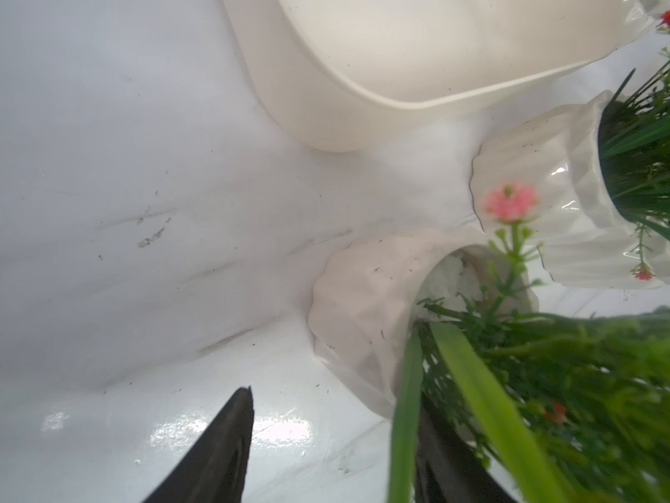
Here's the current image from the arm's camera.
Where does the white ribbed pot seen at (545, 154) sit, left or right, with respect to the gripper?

right

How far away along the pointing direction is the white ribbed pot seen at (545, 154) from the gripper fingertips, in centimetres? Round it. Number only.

12

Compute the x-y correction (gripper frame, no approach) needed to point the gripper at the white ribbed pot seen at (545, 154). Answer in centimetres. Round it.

right by 14, up by 6

